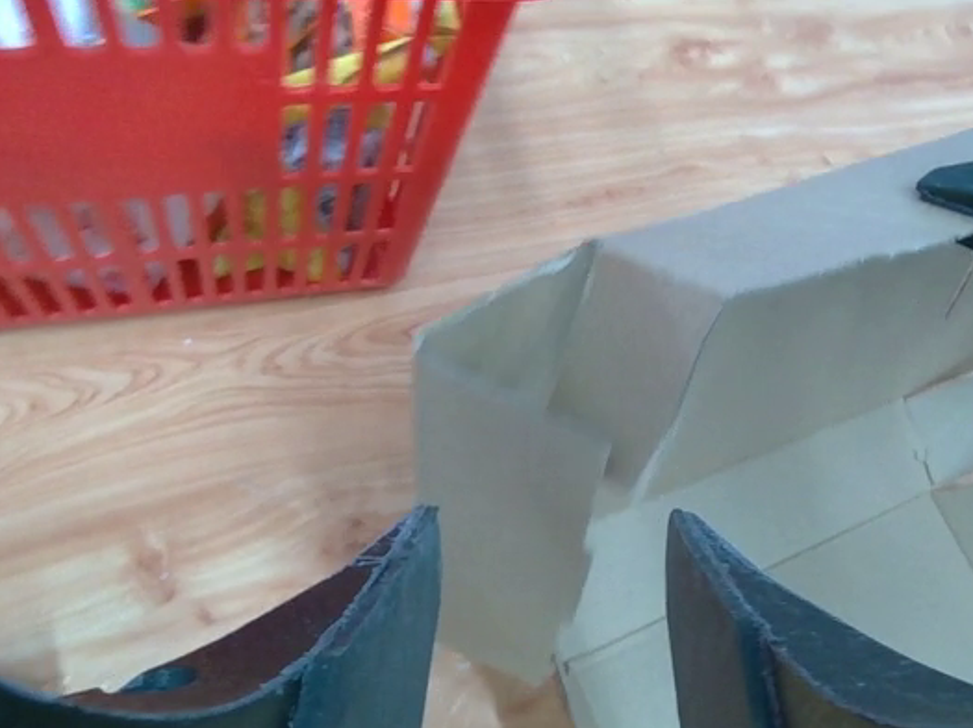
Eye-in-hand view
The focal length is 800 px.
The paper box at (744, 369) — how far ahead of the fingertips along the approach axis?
Something like 162 millimetres.
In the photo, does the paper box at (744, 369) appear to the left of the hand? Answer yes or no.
no
